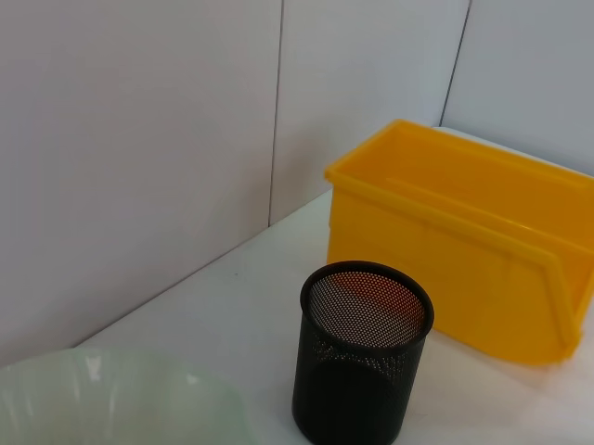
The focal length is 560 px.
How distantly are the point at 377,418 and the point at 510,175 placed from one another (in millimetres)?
260

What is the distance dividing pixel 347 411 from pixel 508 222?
10.39 inches

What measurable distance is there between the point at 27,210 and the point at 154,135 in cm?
10.4

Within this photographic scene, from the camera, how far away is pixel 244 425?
373mm

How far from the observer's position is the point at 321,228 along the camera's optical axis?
600mm

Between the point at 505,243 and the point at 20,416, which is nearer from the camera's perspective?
the point at 20,416

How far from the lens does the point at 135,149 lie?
40.7cm

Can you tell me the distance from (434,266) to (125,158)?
9.73 inches

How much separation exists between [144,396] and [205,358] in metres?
0.076

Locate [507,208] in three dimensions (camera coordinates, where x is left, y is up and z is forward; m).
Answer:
(-0.197, 0.016, 0.517)

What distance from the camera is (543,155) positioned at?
2.602ft

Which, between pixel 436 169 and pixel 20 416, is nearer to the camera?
pixel 20 416

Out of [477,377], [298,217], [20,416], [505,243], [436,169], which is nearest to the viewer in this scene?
[20,416]

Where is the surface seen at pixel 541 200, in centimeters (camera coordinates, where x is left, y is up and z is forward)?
(-21.9, 2.2, 49.8)

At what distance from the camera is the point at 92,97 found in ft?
1.184

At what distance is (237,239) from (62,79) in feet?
0.827

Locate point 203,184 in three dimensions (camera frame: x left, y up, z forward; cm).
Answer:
(7.4, 3.5, 48.1)

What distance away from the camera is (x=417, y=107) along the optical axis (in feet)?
2.538

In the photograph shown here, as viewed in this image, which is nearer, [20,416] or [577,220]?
[20,416]

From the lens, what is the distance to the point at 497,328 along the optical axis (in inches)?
17.33

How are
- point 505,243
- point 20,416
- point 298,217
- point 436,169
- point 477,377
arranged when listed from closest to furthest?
point 20,416 < point 505,243 < point 477,377 < point 436,169 < point 298,217

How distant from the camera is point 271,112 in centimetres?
51.7

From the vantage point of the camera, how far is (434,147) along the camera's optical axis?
1.743ft
